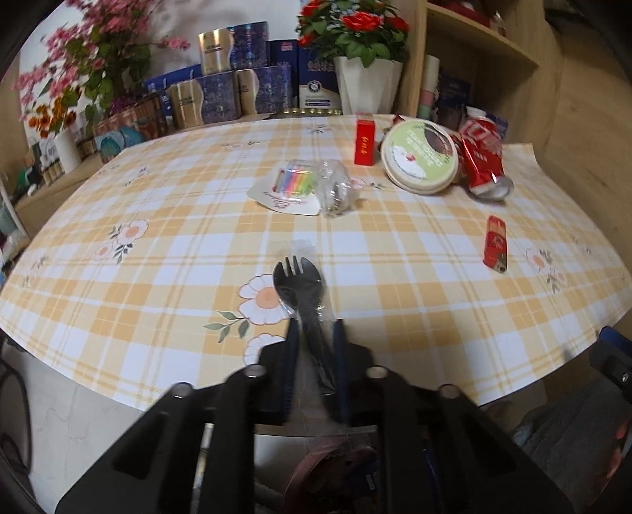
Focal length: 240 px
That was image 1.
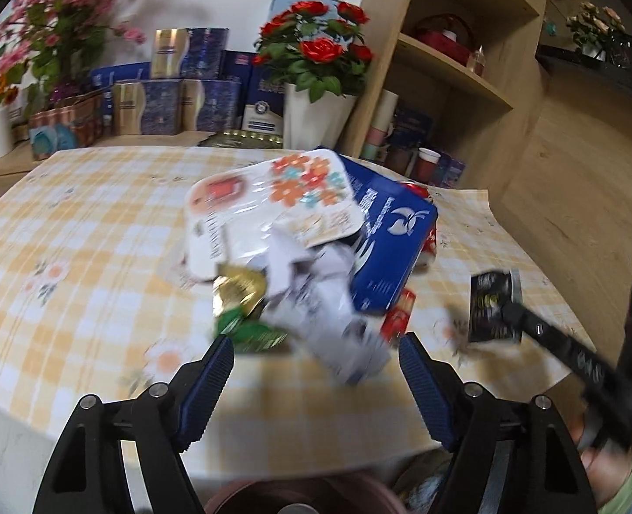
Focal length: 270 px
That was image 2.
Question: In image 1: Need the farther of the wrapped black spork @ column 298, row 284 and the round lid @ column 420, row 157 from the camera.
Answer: The round lid

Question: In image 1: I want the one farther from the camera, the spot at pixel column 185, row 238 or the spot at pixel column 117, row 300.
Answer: The spot at pixel column 185, row 238

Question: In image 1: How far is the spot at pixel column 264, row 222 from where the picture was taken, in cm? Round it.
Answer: About 20 centimeters

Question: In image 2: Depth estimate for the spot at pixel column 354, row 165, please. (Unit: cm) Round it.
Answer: About 28 centimeters

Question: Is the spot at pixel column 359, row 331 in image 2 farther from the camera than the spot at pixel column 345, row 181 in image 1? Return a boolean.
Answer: False

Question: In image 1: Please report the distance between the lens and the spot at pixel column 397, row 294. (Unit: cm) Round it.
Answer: About 15 centimeters

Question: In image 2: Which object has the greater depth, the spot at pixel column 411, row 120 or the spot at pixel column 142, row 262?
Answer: The spot at pixel column 411, row 120

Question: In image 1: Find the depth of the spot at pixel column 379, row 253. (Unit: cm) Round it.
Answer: About 18 centimeters

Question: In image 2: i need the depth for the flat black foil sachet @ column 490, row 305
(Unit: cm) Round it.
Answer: About 19 centimeters

